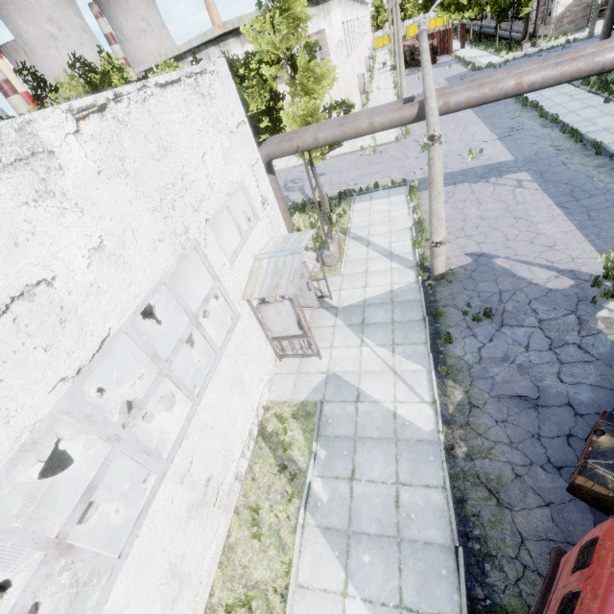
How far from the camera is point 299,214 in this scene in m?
19.0

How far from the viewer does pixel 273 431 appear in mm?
8609

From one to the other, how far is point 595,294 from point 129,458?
12216mm

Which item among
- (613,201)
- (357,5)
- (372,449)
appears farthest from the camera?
(357,5)

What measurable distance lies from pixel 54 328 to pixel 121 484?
6851 millimetres

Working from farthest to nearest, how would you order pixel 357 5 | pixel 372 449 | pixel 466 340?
1. pixel 357 5
2. pixel 466 340
3. pixel 372 449

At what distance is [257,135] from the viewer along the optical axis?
661 inches

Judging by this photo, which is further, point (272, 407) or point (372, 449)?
point (272, 407)

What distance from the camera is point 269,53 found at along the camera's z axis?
13.2 m

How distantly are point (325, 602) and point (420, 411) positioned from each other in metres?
4.38

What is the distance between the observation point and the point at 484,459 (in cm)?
669

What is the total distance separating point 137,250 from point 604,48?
12.4 metres

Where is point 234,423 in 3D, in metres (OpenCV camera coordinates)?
(-1.82, 2.92, 7.70)

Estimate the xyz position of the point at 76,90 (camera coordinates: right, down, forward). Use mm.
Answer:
(-11602, -10879, 15438)

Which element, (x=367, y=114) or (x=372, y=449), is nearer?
(x=372, y=449)

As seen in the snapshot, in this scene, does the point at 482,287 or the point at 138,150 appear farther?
the point at 482,287

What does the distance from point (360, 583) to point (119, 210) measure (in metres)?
7.98

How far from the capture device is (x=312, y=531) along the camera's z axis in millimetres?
6598

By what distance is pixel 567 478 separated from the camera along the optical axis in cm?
606

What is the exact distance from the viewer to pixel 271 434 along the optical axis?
8.57 metres

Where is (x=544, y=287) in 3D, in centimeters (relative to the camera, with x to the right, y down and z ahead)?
(745, -62, 963)

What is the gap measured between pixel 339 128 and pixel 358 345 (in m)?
7.21

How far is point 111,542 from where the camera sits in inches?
296
